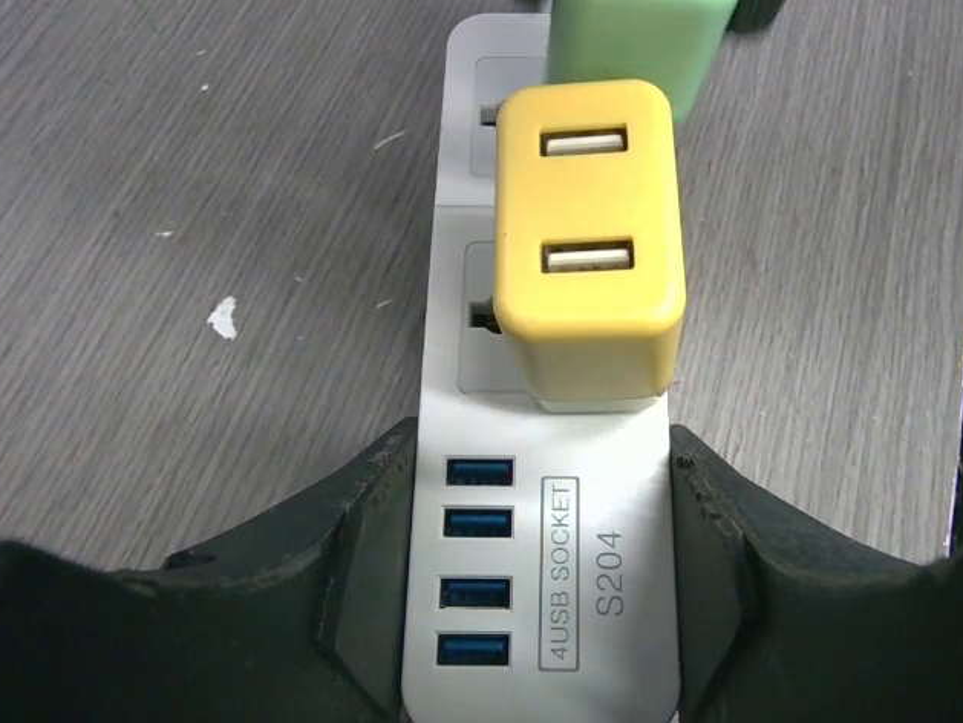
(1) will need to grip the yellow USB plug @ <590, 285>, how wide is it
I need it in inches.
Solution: 1.0 in
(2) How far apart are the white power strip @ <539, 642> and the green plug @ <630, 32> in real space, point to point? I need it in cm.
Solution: 9.8 cm
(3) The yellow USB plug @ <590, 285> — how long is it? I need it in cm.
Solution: 5.2 cm
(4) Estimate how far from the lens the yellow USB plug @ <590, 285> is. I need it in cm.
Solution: 8.8 cm
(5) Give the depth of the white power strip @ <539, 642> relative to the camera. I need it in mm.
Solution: 114 mm
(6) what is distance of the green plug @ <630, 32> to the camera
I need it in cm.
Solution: 9.3 cm
